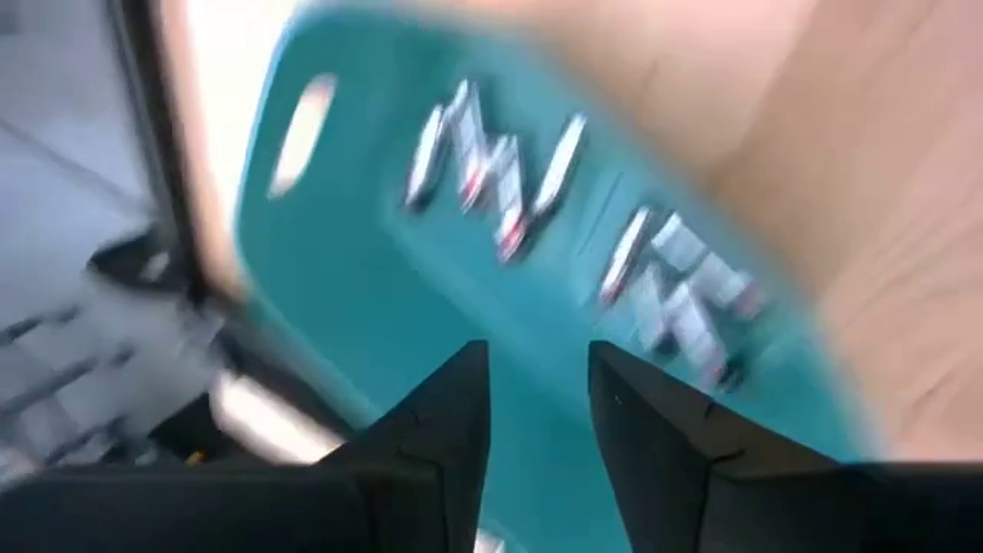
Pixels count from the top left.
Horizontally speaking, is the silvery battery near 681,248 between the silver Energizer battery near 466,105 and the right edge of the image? Yes.
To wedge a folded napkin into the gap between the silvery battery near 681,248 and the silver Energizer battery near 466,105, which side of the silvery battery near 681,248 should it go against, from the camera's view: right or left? Left.
